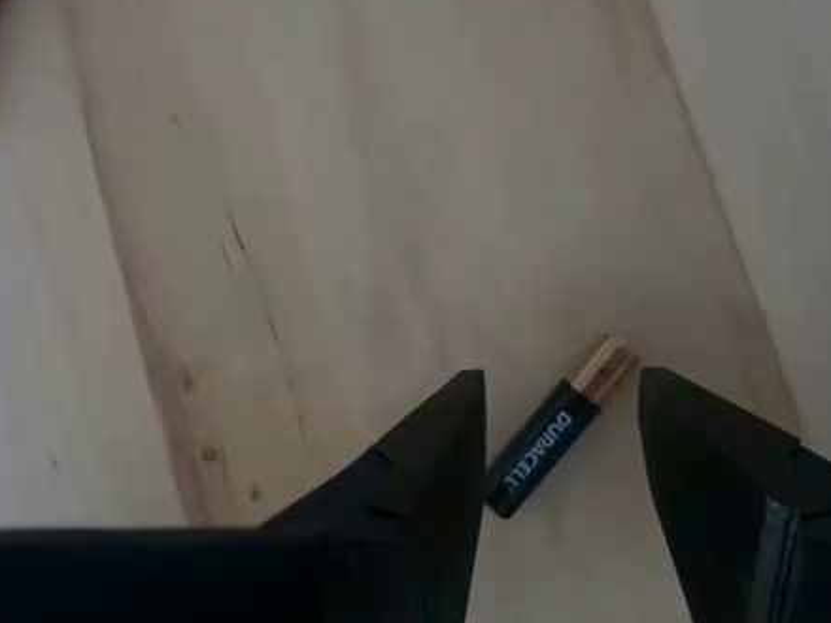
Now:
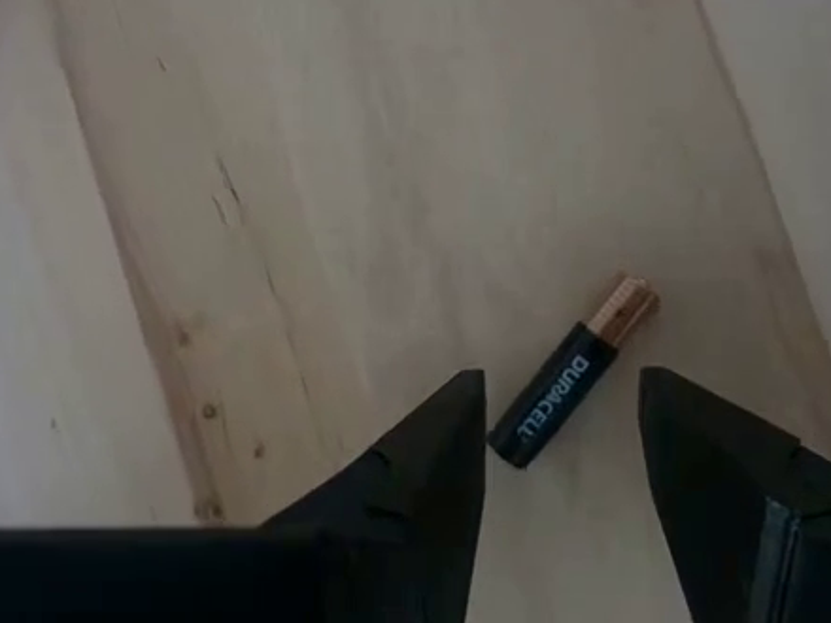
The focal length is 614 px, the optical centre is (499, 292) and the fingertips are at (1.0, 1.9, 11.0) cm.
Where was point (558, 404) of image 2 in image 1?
[542, 456]
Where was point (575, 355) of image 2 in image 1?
[559, 411]
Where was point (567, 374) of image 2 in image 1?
[552, 428]
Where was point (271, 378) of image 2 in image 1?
[270, 423]
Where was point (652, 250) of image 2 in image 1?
[631, 309]
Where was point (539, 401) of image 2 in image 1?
[524, 453]
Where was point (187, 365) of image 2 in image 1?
[190, 409]
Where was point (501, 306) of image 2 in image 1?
[489, 359]
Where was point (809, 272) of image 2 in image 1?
[778, 334]
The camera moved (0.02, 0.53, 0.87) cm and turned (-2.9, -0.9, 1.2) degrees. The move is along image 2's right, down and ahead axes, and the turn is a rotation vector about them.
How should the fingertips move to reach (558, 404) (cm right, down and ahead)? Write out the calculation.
Match in image 1: (542, 456)
Lens distortion: small, but the parallax is too slight for a reliable depth
Depth by eye ≈ 12.0 cm
Right of the camera = (x - centre x) × depth / focal length = (558 - 499) × 12.0 / 614 = 1.2 cm
Down from the camera = (y - centre y) × depth / focal length = (404 - 292) × 12.0 / 614 = 2.2 cm
From the fingertips = (right, down, depth) - fingertips = (1.2, 2.2, 12.0) - (1.0, 1.9, 11.0) = (0.2, 0.3, 1.0) cm
Between the fingers? maybe
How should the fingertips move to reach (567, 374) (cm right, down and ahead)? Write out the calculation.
Match in image 1: (552, 428)
Lens distortion: small
Corrected for the turn = (552, 428) rotated by (2.9, 0.9, -1.2) degrees = (564, 395)
Shift in y = 395 - 374 = 21 px
Pixels from centre = 395 - 292 = 103 px
Depth = (focal length × move down - pixels from centre × move ahead) / shift = (614 × 0.53 - 103 × 0.87) / 21 = (325.42 - 89.61) / 21 = 235.81 / 21 = 11.2 cm
Right of the camera = (x - centre x) × depth / focal length = (567 - 499) × 11.2 / 614 = 1.2 cm
Down from the camera = (y - centre y) × depth / focal length = (374 - 292) × 11.2 / 614 = 1.5 cm
From the fingertips = (right, down, depth) - fingertips = (1.2, 1.5, 11.2) - (1.0, 1.9, 11.0) = (0.2, -0.4, 0.2) cm
Between the fingers? yes
